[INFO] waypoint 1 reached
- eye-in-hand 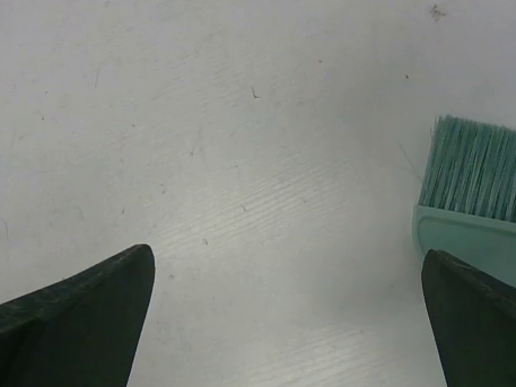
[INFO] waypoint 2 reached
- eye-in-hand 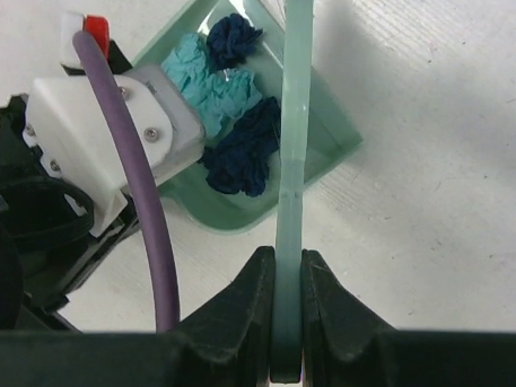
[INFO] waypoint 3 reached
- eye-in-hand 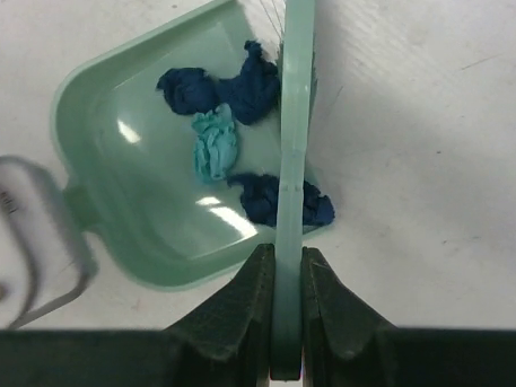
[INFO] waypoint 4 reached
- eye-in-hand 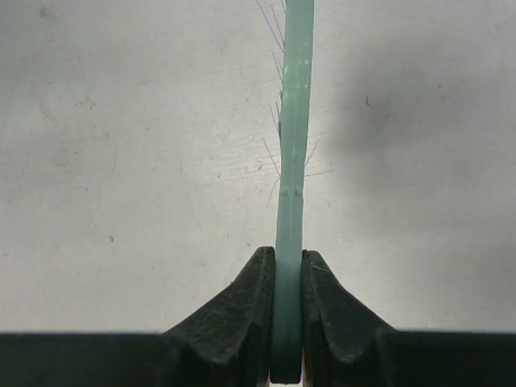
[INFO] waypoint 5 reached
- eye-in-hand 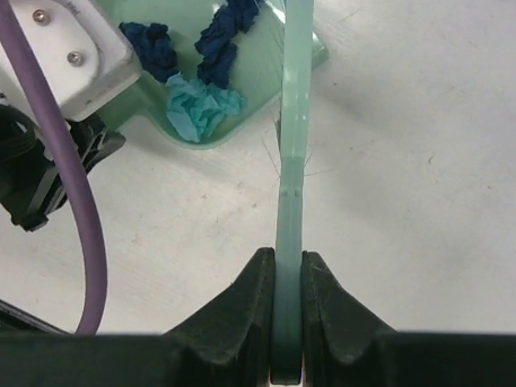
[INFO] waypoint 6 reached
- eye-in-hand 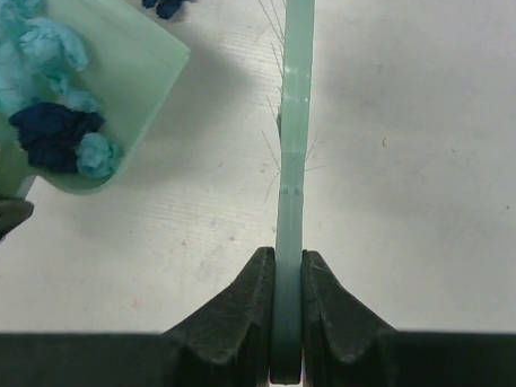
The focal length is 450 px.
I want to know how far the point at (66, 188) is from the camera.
approximately 0.31 m

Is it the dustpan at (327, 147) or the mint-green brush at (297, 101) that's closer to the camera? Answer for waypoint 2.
the mint-green brush

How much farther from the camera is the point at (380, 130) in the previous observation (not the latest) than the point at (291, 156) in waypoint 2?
0.21 m

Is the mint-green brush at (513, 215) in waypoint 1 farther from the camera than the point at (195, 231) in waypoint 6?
no

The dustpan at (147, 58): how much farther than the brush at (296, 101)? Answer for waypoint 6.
approximately 0.15 m

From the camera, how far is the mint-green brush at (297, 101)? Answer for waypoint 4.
approximately 0.15 m

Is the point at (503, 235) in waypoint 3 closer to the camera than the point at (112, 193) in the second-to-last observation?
yes

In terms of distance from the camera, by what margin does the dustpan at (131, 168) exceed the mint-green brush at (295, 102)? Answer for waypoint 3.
approximately 0.14 m

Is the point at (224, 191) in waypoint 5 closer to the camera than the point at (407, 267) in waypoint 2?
no

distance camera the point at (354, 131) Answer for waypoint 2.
approximately 0.29 m

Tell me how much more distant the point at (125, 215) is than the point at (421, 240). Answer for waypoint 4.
approximately 0.08 m

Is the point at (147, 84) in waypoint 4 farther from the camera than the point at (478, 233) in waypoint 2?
yes

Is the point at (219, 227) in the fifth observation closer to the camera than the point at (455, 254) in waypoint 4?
no

